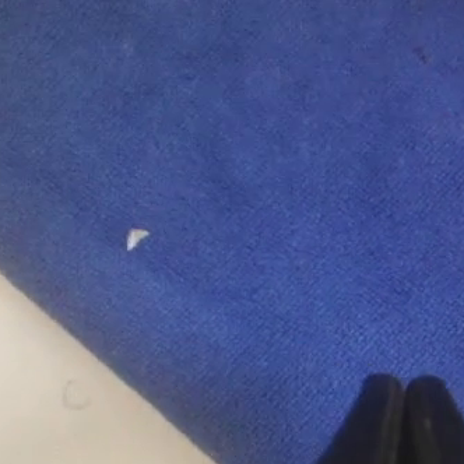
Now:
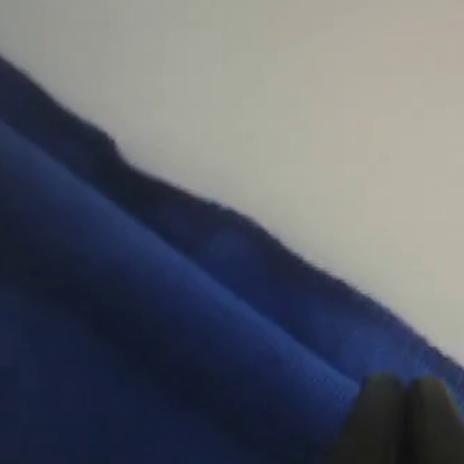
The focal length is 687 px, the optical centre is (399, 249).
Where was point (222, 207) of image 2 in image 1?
out of view
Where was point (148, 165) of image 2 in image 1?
out of view
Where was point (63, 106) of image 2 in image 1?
out of view
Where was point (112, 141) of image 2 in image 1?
out of view
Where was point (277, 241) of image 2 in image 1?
out of view
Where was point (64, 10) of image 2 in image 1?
out of view
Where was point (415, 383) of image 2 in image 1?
on the gripper
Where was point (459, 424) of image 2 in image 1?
on the gripper
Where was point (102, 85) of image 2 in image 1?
out of view
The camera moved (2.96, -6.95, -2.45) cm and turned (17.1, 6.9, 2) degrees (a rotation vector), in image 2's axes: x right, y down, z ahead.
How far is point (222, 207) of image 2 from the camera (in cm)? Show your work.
Same point in image 1: out of view, so can't triangulate
Depth by eye ≈ 20.1 cm
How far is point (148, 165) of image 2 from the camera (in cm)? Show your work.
Same point in image 1: out of view, so can't triangulate
Depth by eye ≈ 20.9 cm
